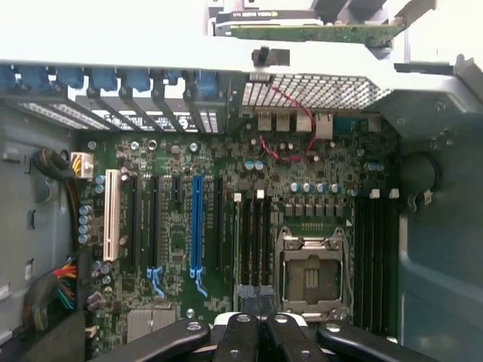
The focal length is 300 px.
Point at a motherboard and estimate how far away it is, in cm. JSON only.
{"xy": [201, 222], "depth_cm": 29.5}
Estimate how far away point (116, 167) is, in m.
0.295
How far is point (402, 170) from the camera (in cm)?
30.4
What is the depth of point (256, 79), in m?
0.169
